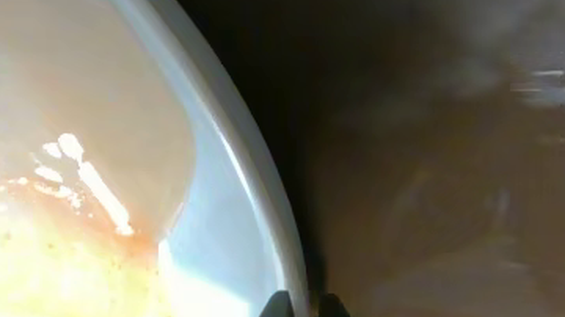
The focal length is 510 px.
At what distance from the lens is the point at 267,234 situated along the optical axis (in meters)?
0.096

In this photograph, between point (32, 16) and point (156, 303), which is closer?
point (32, 16)

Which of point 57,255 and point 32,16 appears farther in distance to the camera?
point 57,255

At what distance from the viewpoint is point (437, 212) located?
0.278ft

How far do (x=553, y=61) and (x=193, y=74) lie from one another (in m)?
0.054

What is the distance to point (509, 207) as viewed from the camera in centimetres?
8.0

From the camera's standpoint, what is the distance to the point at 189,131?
9.1 cm

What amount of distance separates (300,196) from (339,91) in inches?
0.87

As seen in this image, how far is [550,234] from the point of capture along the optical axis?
0.080 meters

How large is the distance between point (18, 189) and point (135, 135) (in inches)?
1.46

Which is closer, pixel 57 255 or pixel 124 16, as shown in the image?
pixel 124 16

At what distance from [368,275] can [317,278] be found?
1.0 cm

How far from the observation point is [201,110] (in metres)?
0.088

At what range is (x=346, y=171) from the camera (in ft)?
0.282

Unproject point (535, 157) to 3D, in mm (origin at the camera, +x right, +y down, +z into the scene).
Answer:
(38, 0, 75)

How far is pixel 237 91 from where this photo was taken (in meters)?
0.085

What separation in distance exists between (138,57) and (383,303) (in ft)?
0.209

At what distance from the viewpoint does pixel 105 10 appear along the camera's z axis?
3.33 inches

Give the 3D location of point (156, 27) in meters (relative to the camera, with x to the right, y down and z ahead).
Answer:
(-0.020, -0.021, 0.082)

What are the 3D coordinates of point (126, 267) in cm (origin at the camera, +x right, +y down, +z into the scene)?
(-3.4, 2.4, 11.5)
